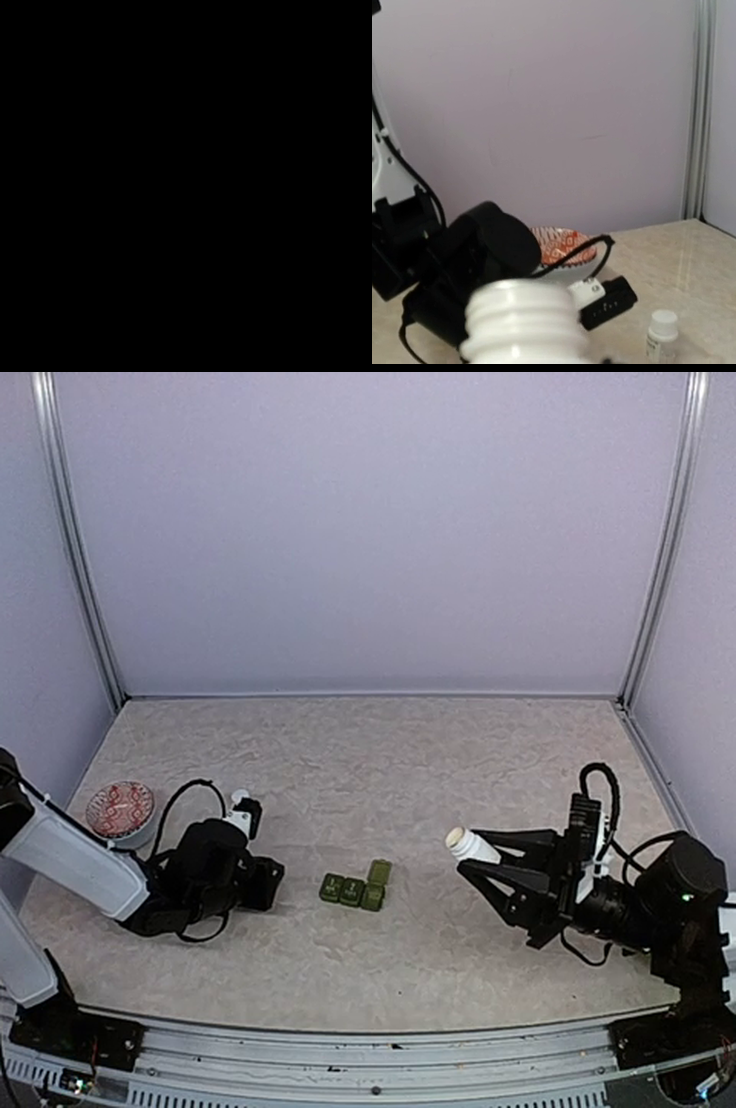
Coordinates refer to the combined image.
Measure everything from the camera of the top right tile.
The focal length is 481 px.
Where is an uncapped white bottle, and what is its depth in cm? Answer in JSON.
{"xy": [524, 322], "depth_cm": 8.2}
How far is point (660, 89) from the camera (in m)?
0.937
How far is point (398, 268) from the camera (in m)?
0.378
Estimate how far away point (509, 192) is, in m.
0.856
